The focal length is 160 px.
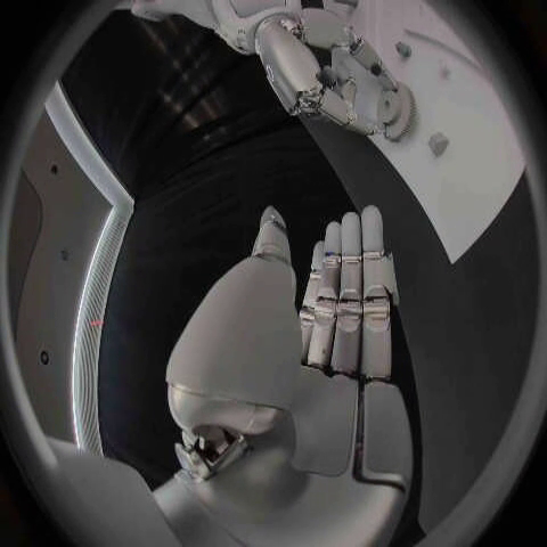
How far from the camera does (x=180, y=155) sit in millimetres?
1001

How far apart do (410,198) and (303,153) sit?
1.003 m

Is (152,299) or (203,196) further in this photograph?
(203,196)

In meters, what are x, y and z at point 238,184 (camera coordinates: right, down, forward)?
(-0.235, -0.443, 0.891)

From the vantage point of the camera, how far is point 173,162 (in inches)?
39.77

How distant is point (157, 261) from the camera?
74.7 centimetres

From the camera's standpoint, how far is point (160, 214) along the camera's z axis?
2.956 ft

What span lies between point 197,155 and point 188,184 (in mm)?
266

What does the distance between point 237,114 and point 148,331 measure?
51.42 inches

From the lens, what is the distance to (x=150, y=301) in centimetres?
66.1

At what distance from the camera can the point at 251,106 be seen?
926 millimetres

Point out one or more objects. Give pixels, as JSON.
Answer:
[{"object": "gear", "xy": [397, 111]}]

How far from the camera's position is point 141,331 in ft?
1.962

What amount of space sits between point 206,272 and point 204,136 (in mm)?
953

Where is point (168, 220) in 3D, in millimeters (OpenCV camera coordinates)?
(-720, -279, 862)

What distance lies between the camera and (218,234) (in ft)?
2.486

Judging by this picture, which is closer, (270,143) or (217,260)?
(217,260)
